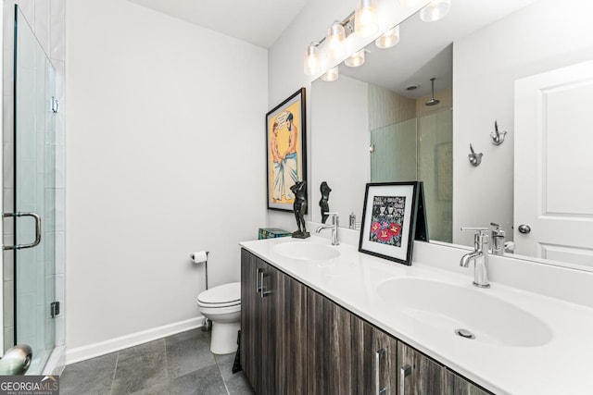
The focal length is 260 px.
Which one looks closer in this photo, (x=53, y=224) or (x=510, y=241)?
(x=510, y=241)

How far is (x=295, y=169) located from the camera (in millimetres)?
2082

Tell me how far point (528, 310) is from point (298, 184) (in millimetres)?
1322

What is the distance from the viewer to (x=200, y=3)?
195cm

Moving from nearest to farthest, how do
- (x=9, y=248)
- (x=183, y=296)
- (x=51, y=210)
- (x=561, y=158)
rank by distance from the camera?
(x=561, y=158)
(x=9, y=248)
(x=51, y=210)
(x=183, y=296)

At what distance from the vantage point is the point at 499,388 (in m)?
0.43

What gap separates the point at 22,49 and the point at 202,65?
3.93ft

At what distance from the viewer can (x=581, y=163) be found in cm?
73

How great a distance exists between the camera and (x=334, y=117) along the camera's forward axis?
5.75 ft

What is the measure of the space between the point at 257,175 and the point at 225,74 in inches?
37.9

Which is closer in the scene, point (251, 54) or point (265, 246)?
point (265, 246)

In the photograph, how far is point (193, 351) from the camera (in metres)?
1.86

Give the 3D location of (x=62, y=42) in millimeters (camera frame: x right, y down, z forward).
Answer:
(-1569, -1044, 1721)

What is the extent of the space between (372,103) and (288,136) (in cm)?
85

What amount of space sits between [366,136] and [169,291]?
194cm

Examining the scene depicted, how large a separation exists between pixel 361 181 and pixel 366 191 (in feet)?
0.31

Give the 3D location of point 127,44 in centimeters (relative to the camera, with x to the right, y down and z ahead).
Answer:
(-128, -116, 194)

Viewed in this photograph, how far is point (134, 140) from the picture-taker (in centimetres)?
197

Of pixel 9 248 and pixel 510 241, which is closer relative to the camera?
pixel 510 241

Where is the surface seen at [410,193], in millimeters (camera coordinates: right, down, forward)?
(524, -17, 1175)

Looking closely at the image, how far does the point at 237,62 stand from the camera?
2408 millimetres

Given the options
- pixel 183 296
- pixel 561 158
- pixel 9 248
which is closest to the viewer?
pixel 561 158

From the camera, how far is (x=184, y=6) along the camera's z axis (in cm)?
199
